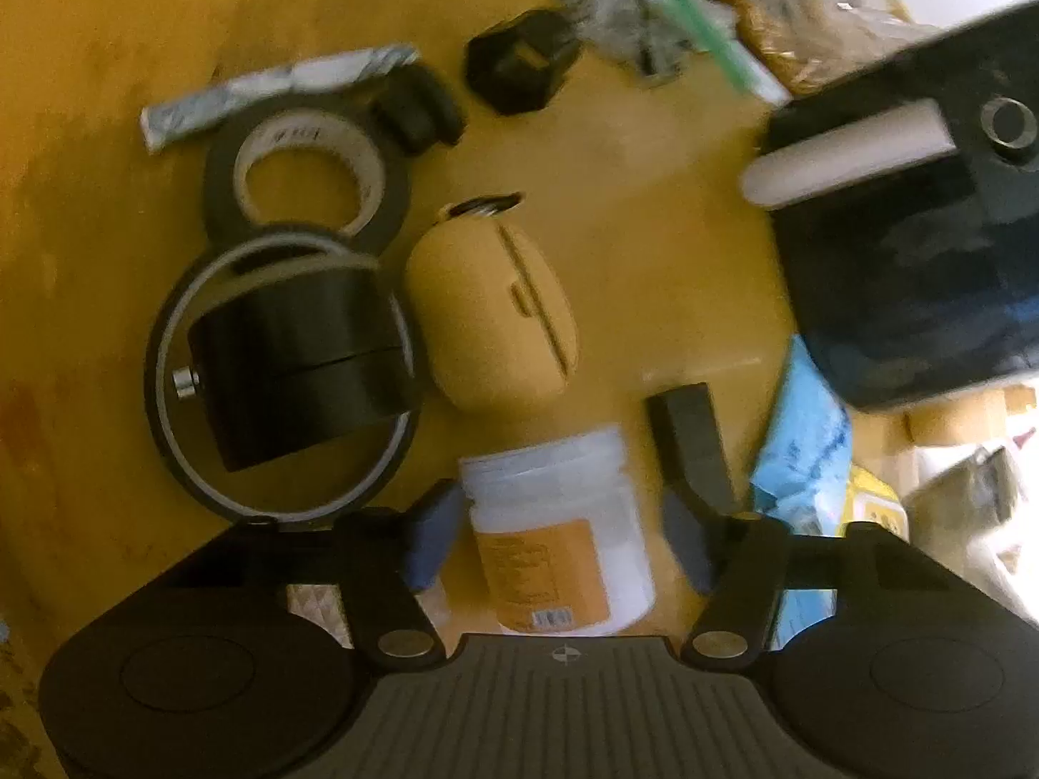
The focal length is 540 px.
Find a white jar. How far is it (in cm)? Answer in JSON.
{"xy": [557, 528], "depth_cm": 14.6}
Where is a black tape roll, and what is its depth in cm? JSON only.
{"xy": [331, 125], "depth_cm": 16.3}
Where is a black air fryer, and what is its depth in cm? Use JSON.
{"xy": [990, 257], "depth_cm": 23.5}
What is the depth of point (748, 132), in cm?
37.4
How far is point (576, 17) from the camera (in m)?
0.274
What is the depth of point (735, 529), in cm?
9.3
